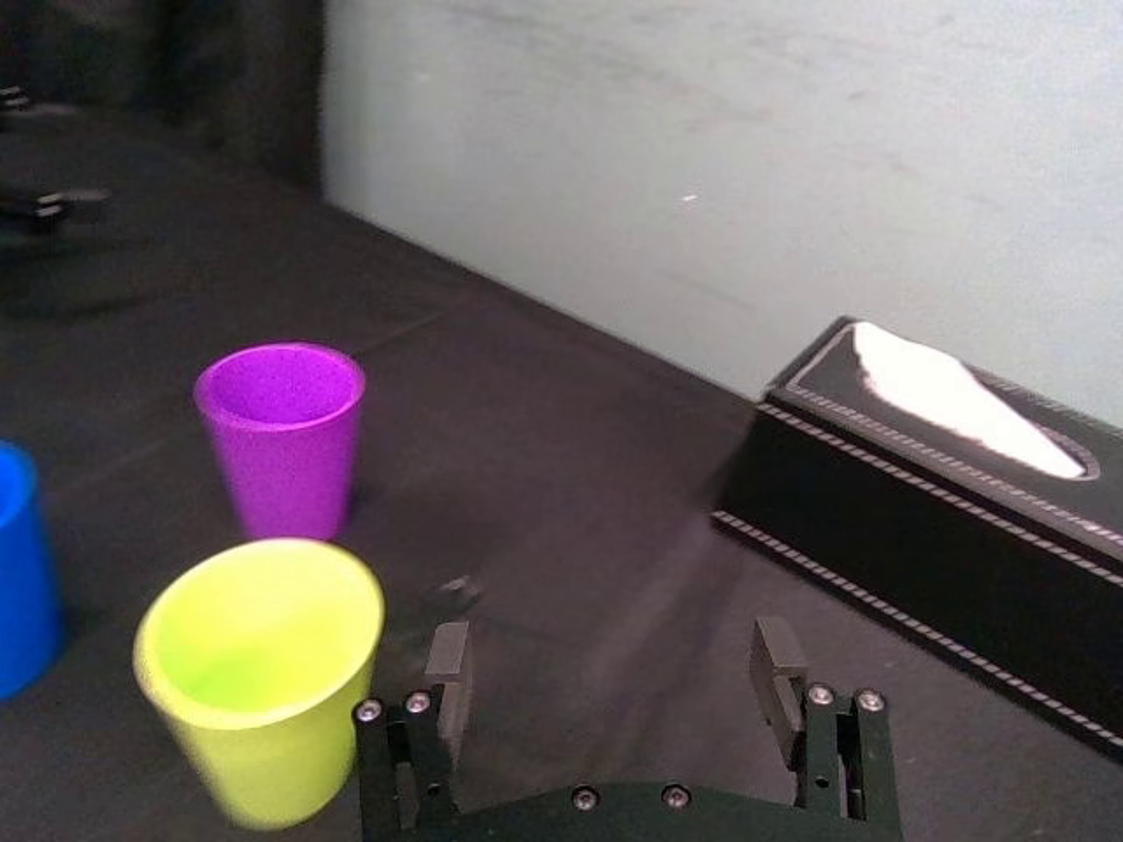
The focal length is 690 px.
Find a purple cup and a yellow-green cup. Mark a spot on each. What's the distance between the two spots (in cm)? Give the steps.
Purple cup: at (283, 441), depth ≈ 27.2 cm
Yellow-green cup: at (265, 674), depth ≈ 24.0 cm
Difference in the image plane ≈ 8.1 cm
Depth difference = 27.2 - 24.0 = 3.2 cm
Distance = sqrt(difference in the image plane^2 + depth difference^2) = sqrt(8.1^2 + 3.2^2) = 8.7 cm
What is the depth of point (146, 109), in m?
0.825
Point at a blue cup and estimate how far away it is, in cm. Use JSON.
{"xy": [14, 569], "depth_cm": 22.2}
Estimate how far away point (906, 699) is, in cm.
31.8
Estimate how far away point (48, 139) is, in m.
0.676
